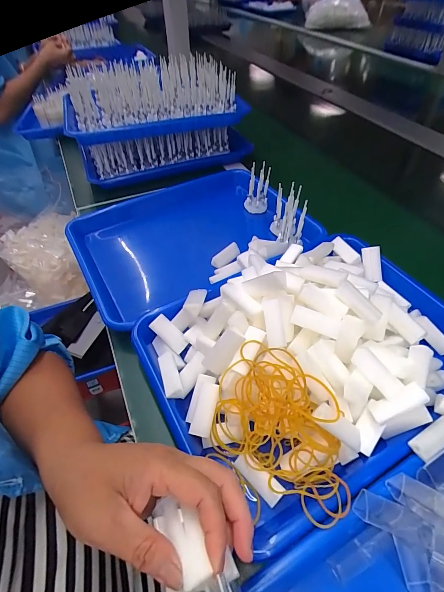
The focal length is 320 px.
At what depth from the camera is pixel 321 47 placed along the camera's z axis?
1.539 metres

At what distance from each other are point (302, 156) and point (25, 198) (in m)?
0.888

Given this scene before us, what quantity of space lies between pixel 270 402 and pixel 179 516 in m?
0.112

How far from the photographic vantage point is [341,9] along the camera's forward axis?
133.1cm

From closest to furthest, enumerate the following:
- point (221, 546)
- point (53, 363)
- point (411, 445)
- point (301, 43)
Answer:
1. point (221, 546)
2. point (411, 445)
3. point (53, 363)
4. point (301, 43)

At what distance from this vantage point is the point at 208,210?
0.617m

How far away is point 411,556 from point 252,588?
0.399 ft

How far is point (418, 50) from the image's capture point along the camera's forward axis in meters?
1.211

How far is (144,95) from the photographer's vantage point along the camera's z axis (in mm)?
581

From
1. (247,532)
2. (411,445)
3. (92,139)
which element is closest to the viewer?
(247,532)

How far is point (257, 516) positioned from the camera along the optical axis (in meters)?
0.261

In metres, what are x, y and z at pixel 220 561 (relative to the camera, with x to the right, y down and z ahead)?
(-0.001, 0.146, 0.176)

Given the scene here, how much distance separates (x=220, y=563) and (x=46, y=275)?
995 mm

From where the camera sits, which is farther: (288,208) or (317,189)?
(317,189)

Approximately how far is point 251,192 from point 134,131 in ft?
0.723

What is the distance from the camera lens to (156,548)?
18.2cm

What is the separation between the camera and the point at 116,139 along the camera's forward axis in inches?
21.53

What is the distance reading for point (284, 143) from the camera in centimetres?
72.7

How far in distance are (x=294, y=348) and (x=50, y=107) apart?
739 mm

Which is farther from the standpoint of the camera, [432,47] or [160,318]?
[432,47]

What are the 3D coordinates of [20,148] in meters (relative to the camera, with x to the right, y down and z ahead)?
(-0.618, -0.452, 0.980)

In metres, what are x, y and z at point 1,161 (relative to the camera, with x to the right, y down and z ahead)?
(-0.688, -0.420, 0.998)

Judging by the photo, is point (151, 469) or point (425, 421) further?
point (425, 421)
